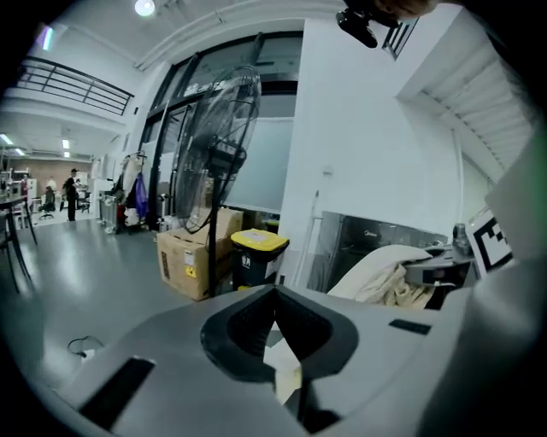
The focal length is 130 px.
In this image, the depth of the spot at pixel (302, 172) is roughly 44.9 inches.
In this image, the depth of the cardboard box near (188, 260) is roughly 31.4 inches.
In this image, the depth of the spot at pixel (234, 201) is roughly 66.5 inches.
In this image, the depth of the spot at pixel (246, 277) is roughly 40.5 inches.
In this image, the depth of the spot at pixel (319, 202) is roughly 44.6 inches.
In this image, the depth of the spot at pixel (252, 262) is roughly 38.2 inches.
By my estimate, the spot at pixel (256, 223) is 76.1 inches from the camera.
